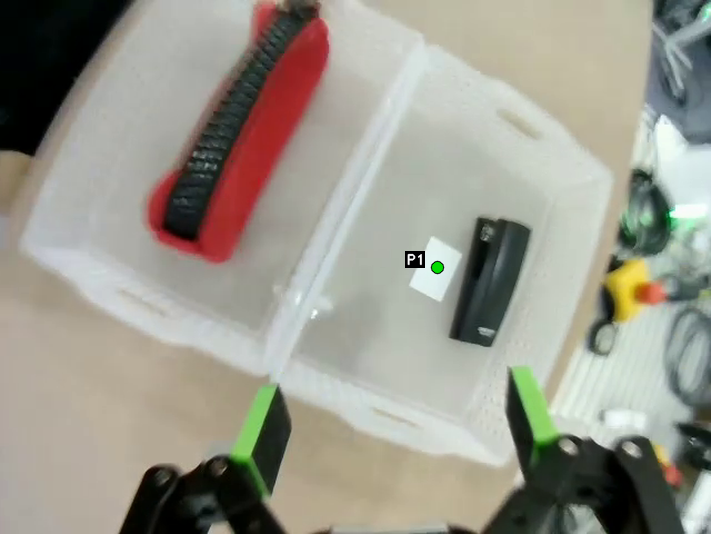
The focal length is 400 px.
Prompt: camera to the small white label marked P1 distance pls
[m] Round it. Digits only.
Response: 0.37

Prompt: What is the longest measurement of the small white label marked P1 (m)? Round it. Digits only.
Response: 0.05

